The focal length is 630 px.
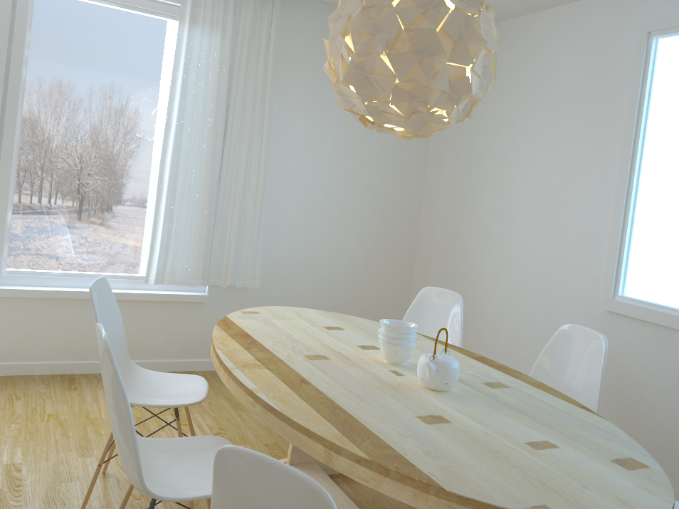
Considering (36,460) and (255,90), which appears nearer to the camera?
(36,460)

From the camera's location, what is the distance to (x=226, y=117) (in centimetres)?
426

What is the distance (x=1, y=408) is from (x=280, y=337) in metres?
1.78

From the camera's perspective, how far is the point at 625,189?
3.39 meters

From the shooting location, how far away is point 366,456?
5.25 ft

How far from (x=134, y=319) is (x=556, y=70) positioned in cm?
318

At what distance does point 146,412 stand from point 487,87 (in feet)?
8.57

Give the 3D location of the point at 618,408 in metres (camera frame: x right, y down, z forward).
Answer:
(1.49, 0.82, 3.43)

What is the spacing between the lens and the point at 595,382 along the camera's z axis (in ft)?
8.85

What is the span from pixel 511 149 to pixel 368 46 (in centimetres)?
248

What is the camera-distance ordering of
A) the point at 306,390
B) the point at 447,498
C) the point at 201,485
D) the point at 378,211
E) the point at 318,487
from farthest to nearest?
the point at 378,211
the point at 306,390
the point at 201,485
the point at 447,498
the point at 318,487

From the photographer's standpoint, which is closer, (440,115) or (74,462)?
(440,115)

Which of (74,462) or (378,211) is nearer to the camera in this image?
(74,462)

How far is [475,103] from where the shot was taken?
2191 millimetres

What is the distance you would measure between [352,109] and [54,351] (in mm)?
2809

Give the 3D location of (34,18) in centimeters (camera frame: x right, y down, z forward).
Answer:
(-187, -144, 376)

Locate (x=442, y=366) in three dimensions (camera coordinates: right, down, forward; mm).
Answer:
(351, 382, 2183)

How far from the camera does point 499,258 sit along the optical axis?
14.1ft

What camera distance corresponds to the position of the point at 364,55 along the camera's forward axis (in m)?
2.02

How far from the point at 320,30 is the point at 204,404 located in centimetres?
270

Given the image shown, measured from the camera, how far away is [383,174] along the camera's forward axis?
4936 millimetres

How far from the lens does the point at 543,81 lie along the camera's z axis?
4010 millimetres

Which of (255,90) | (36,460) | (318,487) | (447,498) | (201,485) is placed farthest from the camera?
(255,90)
